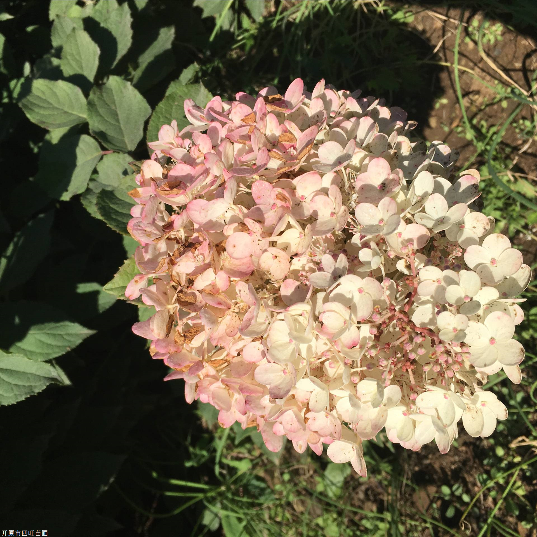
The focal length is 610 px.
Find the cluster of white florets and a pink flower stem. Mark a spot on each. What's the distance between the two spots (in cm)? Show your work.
Cluster of white florets: at (322, 272), depth ~ 24.7 cm
Pink flower stem: at (415, 282), depth ~ 25.0 cm
Difference across the image ~ 3.8 cm
Depth difference = 25.0 - 24.7 = 0.3 cm
Distance = sqrt(difference across the image**2 + depth difference**2) = sqrt(3.8**2 + 0.3**2) = 3.8 cm
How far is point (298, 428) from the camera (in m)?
0.258
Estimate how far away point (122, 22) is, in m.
0.367
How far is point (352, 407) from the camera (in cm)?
24.7
